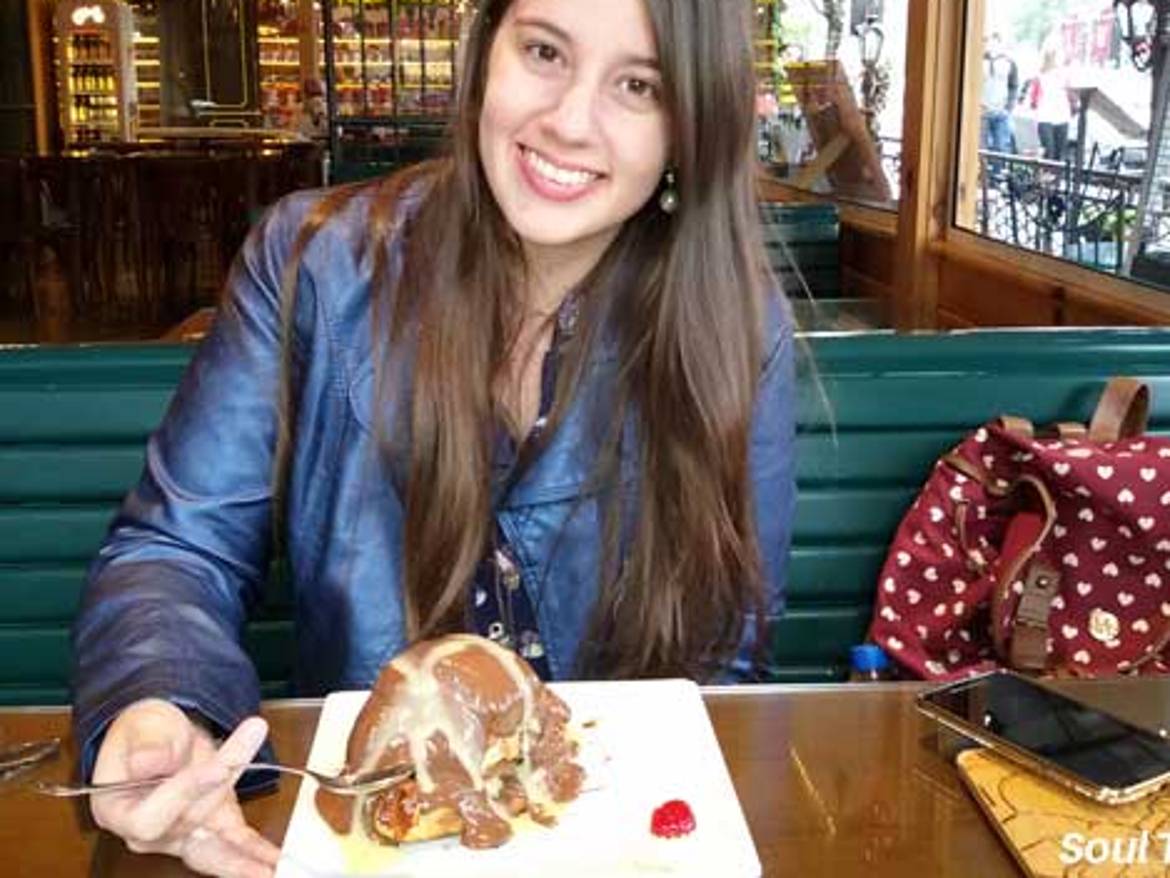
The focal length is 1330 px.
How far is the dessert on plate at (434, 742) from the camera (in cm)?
80.0
